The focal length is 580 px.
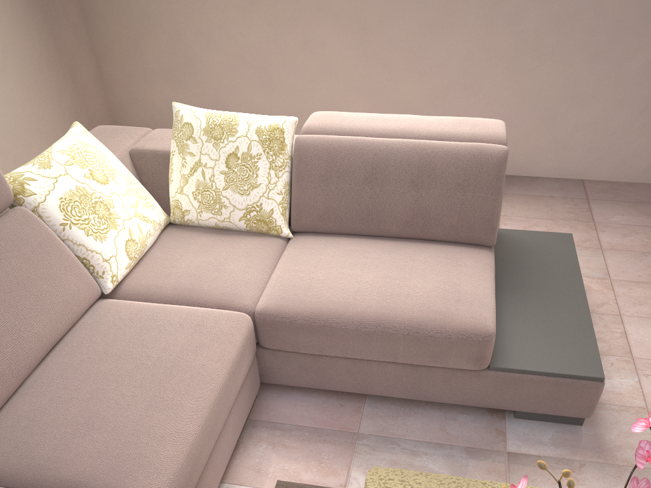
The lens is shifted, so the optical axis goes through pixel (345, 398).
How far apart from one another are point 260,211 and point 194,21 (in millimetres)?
1917

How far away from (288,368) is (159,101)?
8.50ft

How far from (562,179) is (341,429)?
2479 mm

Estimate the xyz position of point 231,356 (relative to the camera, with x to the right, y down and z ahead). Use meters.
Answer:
(-0.34, -0.12, 1.73)

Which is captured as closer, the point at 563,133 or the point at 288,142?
the point at 288,142

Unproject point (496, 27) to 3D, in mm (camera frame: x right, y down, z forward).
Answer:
(807, -1972, 3062)

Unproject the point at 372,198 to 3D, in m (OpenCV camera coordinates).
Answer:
(0.10, -0.74, 2.13)

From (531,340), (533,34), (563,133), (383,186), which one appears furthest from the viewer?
(563,133)

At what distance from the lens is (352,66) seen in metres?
3.31

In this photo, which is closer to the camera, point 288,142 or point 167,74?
point 288,142

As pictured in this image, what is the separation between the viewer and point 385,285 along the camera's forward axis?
1.94m

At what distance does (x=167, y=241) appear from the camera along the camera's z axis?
2.18 meters

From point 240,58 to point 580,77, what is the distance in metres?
1.93

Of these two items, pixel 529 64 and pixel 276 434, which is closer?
pixel 276 434

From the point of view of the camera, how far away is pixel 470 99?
131 inches

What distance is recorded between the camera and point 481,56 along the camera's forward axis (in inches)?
125

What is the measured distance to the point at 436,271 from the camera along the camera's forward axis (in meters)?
2.00

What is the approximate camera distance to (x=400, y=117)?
7.41ft

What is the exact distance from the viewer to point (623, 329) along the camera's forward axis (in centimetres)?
240

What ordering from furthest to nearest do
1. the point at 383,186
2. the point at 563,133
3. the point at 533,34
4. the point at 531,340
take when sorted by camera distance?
the point at 563,133 → the point at 533,34 → the point at 383,186 → the point at 531,340

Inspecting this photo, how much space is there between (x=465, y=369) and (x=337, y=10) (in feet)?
7.90

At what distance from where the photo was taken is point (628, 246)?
2908 millimetres

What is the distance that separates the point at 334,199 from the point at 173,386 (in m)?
1.01
